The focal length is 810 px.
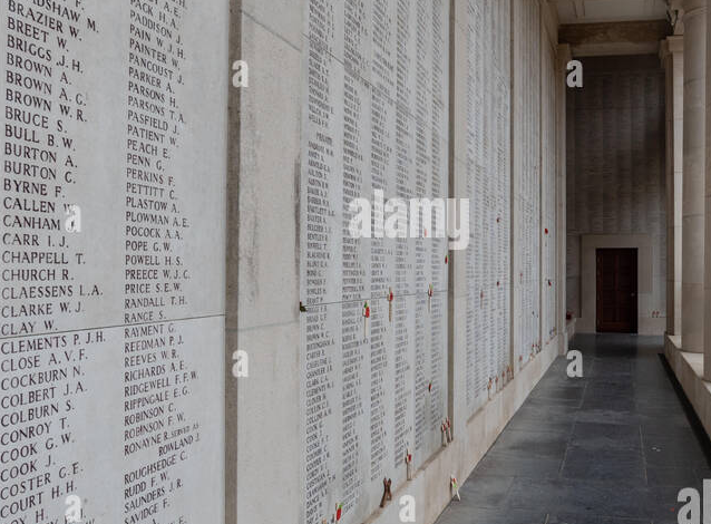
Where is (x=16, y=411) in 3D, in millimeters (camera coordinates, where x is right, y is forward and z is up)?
(-802, 1974, -357)

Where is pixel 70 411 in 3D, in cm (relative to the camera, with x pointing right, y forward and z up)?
(-74, 217, -39)

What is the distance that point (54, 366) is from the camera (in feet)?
6.94

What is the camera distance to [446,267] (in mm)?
7110

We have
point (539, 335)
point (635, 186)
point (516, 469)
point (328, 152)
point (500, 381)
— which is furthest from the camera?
point (635, 186)

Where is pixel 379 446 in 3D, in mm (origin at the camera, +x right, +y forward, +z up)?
(157, 5034, -1153)

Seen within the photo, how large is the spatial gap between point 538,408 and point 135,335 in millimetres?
9859

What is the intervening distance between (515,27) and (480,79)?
350cm

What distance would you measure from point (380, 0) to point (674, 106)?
1657cm

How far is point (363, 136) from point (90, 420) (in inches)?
112

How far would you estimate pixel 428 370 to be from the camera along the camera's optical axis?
6.43 meters

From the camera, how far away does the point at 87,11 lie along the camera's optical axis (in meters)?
2.26

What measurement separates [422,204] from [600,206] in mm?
20499

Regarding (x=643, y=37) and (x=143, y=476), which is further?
(x=643, y=37)

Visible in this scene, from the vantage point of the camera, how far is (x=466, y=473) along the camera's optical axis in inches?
297

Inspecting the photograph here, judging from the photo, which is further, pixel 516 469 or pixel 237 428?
pixel 516 469

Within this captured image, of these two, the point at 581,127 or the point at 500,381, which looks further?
the point at 581,127

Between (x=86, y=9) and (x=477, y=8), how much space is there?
7.10m

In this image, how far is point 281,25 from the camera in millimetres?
3417

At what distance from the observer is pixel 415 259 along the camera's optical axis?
19.7ft

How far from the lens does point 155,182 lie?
102 inches

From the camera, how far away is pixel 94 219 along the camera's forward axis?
2.27m

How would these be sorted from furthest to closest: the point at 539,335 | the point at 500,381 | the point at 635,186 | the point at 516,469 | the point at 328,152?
the point at 635,186, the point at 539,335, the point at 500,381, the point at 516,469, the point at 328,152
